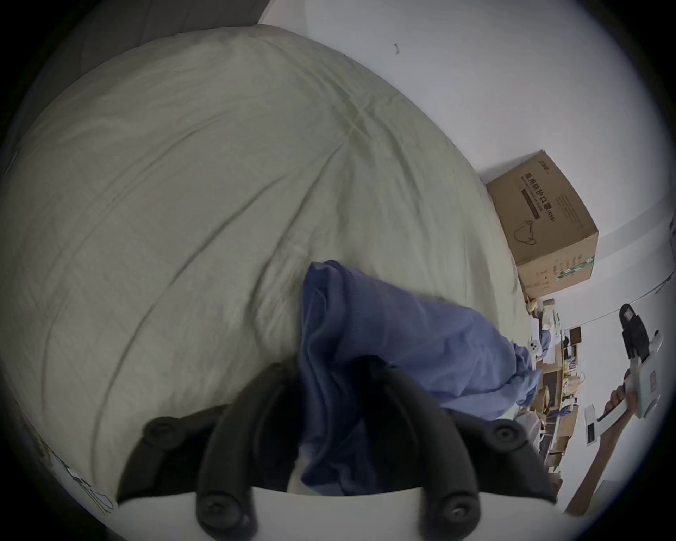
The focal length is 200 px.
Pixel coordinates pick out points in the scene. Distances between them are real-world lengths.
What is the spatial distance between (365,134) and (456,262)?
0.217m

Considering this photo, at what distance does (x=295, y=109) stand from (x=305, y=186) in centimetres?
12.3

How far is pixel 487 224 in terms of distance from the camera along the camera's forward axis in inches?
19.17

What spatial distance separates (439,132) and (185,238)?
984mm

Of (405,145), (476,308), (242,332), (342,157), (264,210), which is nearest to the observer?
(242,332)

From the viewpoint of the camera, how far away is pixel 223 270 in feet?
0.309

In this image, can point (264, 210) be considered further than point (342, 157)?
No

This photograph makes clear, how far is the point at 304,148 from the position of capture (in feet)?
0.513

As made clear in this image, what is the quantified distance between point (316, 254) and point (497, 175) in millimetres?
1380

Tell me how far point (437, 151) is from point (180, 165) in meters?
0.566

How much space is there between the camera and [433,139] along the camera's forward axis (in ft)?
1.589

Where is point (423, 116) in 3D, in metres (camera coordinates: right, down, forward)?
(0.353, -0.646, 0.618)

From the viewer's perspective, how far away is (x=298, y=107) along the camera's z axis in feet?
0.577

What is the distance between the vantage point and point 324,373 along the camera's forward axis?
9.5cm

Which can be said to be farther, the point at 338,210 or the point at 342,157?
the point at 342,157

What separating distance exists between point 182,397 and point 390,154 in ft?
1.062

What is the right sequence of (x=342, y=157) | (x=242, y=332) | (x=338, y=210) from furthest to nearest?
1. (x=342, y=157)
2. (x=338, y=210)
3. (x=242, y=332)

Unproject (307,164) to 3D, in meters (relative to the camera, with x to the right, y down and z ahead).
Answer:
(-0.026, -0.090, 0.152)

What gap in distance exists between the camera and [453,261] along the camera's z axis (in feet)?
0.798

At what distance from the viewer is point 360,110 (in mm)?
257

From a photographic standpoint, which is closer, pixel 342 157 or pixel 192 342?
pixel 192 342

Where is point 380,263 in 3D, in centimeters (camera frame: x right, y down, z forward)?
(3.4, -0.6, 15.9)

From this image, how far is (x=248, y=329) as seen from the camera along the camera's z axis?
0.092 metres
